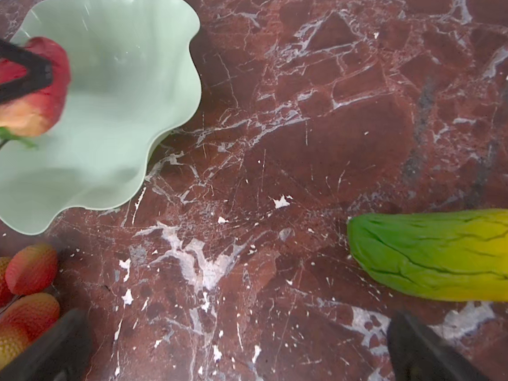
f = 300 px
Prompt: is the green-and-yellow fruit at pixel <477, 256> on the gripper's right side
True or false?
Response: True

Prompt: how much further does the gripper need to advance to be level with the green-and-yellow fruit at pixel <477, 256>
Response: 5.7 centimeters or so.

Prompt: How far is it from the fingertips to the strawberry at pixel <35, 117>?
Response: Estimated at 18.8 centimeters.

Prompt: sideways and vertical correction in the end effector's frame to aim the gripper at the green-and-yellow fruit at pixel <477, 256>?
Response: It's 13.1 centimeters to the right and 3.2 centimeters down.

